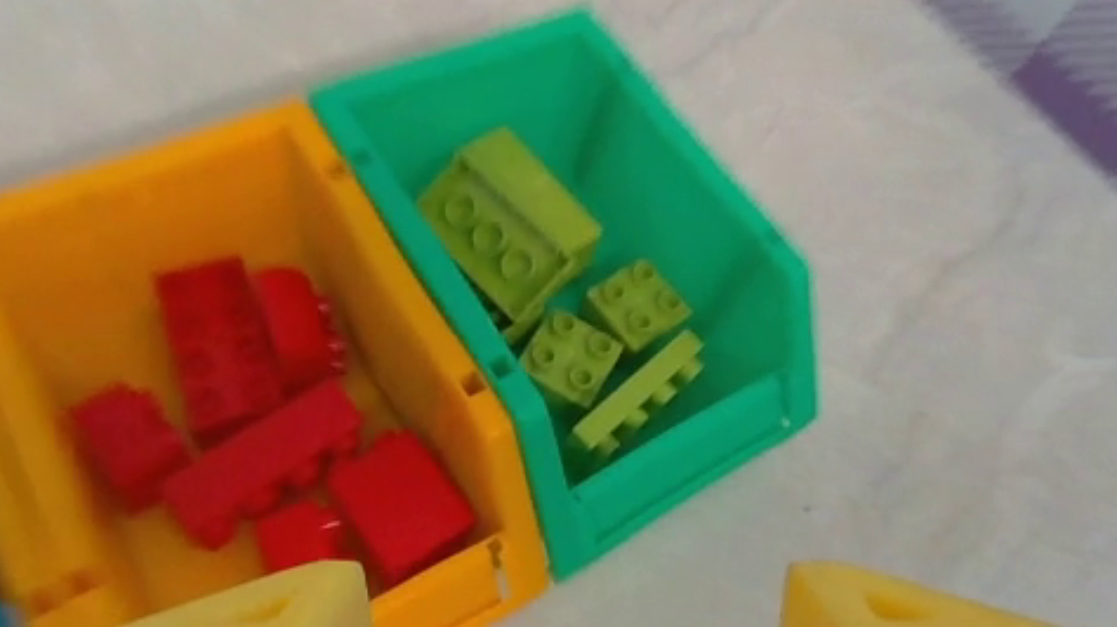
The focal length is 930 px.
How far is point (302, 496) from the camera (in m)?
0.307
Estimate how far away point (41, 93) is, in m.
0.392
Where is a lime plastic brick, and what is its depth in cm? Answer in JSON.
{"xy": [653, 387], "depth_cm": 33.7}
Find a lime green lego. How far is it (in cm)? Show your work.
Location: (569, 354)
Edges: (533, 337), (605, 381)
Span in the image = √((605 - 533)² + (381 - 337)²) = 84 px
Real span ≈ 3.2 cm
Distance from the camera = focal length × real span / span in the image = 930 × 3.2 / 84 = 35.4 cm
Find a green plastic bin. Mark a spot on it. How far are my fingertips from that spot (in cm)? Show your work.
Where the fingertips would meet: at (576, 612), depth ≈ 9.3 cm
Green plastic bin: at (552, 81), depth ≈ 37.3 cm
Forward = object depth - fingertip depth = 37.3 - 9.3 = 28.0 cm
Right of the fingertips ≈ -0.7 cm
Down from the fingertips ≈ -10.8 cm
Total distance = √(forward² + right² + down²) = √(28.0² + (-0.7)² + (-10.8)²) = 30.0 cm
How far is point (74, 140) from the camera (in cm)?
38.3
